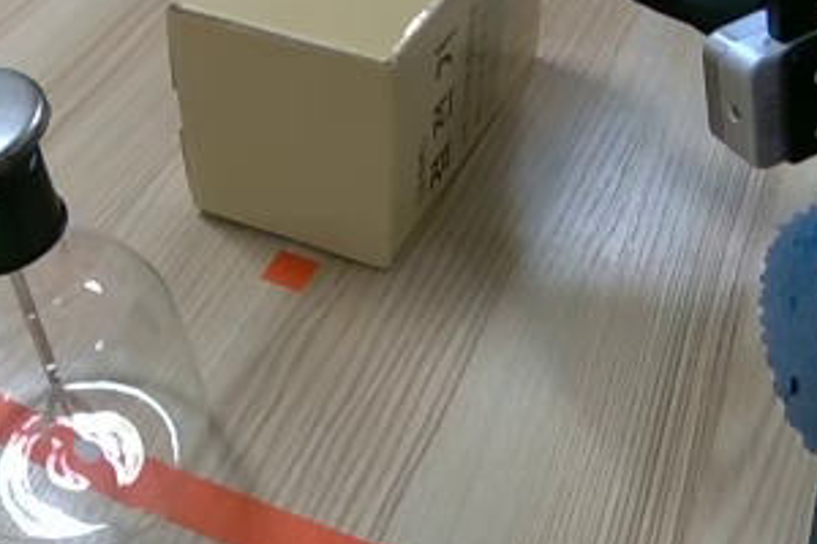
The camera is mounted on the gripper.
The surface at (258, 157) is 43 millimetres above the table.
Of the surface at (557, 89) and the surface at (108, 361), the surface at (108, 361) is higher.
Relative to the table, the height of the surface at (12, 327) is 93 millimetres.
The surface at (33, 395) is 73 millimetres above the table.
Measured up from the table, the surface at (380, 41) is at 104 millimetres.
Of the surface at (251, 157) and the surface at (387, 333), the surface at (387, 333) is lower.
